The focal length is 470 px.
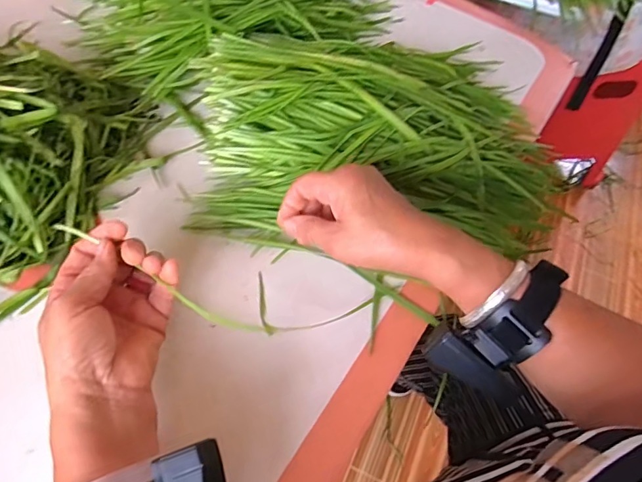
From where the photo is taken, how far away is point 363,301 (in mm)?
400

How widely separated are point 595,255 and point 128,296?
4.494 feet

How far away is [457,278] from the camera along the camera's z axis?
30.9 centimetres

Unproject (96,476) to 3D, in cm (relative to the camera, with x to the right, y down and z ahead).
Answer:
(-12.6, 13.2, 26.3)

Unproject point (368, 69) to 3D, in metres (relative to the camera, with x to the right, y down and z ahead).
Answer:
(0.047, -0.169, 0.458)

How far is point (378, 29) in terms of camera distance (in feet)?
2.023

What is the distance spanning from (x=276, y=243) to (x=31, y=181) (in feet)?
0.670

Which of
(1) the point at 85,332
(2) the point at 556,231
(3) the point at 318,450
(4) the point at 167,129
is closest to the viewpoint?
(1) the point at 85,332

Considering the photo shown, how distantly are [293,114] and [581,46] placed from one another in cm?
97.3

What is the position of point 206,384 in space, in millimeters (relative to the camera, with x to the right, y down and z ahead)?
(-87, 109, 354)

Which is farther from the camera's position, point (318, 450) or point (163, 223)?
point (163, 223)

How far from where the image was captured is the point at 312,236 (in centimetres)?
35.3

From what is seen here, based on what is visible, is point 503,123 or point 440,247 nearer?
point 440,247

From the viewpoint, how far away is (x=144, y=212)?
16.73 inches

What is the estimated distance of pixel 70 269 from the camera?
0.331 meters

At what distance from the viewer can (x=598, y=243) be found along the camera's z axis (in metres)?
1.371

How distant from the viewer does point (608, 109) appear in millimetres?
1277

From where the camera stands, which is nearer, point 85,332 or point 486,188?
point 85,332

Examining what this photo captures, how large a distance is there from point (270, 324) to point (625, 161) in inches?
62.41

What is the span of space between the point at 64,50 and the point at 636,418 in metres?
0.640

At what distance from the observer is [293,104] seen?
429 mm

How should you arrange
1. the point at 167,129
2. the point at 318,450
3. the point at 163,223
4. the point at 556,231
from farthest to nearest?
the point at 556,231 > the point at 167,129 > the point at 163,223 > the point at 318,450

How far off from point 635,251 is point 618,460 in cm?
141.0
